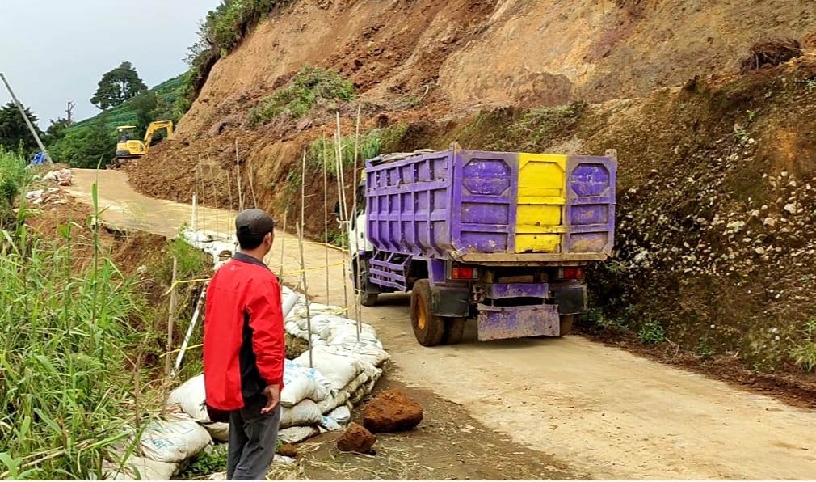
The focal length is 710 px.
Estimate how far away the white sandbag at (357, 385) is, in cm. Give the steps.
Opposite edges: (347, 394), (371, 374)
Physical size ≈ 28.4 cm
Apparent size = √((371 − 347)² + (394 − 374)²) = 31 px
Depth = focal length × physical size / apparent size = 710 × 28.4 / 31 = 650.5 cm
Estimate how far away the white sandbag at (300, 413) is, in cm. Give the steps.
Opposite edges: (279, 418), (321, 414)
Physical size ≈ 32.3 cm
Apparent size = √((321 − 279)² + (418 − 414)²) = 42 px
Depth = focal length × physical size / apparent size = 710 × 32.3 / 42 = 546.0 cm
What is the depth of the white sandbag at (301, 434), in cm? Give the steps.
Opposite edges: (277, 437), (319, 430)
Physical size ≈ 31.4 cm
Apparent size = √((319 − 277)² + (437 − 430)²) = 43 px
Depth = focal length × physical size / apparent size = 710 × 31.4 / 43 = 518.5 cm
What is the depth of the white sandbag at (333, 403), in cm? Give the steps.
Opposite edges: (319, 409), (348, 393)
Physical size ≈ 27.7 cm
Apparent size = √((348 − 319)² + (409 − 393)²) = 33 px
Depth = focal length × physical size / apparent size = 710 × 27.7 / 33 = 596.0 cm
